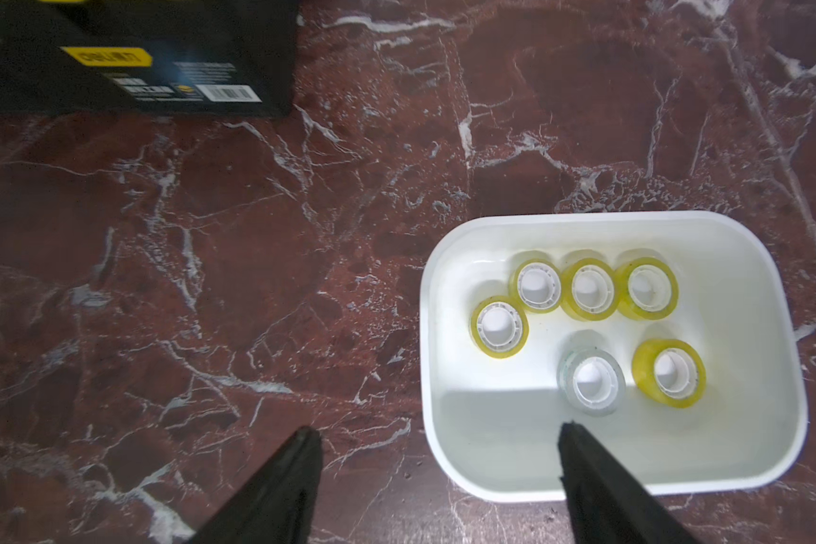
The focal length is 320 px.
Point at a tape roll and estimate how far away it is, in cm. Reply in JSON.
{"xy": [669, 372], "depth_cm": 26.8}
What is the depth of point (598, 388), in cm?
25.9
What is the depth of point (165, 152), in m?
0.290
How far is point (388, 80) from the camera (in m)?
0.310
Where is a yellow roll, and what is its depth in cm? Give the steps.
Position in the image: (656, 275)
Edge pixels: (618, 291), (677, 286)
Apparent span = √((677 - 618)² + (291 - 286)²) = 59 px
Real span ≈ 4.9 cm
Depth = focal length × real span / apparent span = 320 × 4.9 / 59 = 26.6 cm
